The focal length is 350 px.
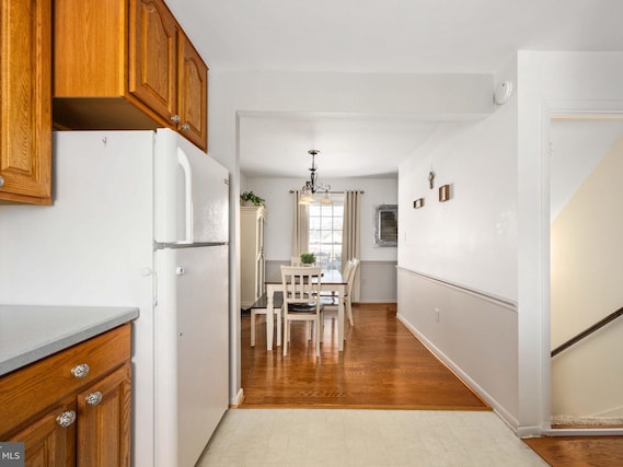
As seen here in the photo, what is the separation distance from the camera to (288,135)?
401 cm

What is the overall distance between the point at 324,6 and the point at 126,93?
42.1 inches

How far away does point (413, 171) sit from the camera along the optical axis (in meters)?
4.81

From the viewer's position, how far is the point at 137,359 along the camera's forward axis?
143cm

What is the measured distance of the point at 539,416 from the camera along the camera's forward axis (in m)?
2.25

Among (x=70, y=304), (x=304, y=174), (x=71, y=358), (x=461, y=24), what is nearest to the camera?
(x=71, y=358)

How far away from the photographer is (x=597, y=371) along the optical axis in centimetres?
316

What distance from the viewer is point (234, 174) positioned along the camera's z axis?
2482 mm

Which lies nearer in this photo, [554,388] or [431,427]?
[431,427]

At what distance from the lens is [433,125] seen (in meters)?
3.65

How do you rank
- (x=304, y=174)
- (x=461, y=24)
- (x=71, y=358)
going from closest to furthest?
(x=71, y=358) → (x=461, y=24) → (x=304, y=174)

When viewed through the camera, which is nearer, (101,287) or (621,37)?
(101,287)

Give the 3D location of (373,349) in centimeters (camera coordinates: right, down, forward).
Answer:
(68, 128, 390)

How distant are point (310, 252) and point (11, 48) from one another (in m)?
5.79

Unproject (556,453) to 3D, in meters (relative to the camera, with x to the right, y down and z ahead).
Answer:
(1.40, 1.26, 2.07)

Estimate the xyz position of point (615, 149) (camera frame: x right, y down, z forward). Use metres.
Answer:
(2.44, -0.68, 2.92)

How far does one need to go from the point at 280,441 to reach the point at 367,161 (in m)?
4.07

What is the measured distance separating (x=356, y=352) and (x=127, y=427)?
8.99 ft

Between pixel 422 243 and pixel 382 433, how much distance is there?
2565mm

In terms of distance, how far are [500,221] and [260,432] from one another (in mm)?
2115

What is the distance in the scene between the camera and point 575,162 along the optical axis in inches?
122

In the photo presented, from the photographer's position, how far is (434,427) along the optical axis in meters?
2.32

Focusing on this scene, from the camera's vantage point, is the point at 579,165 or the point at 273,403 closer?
the point at 273,403
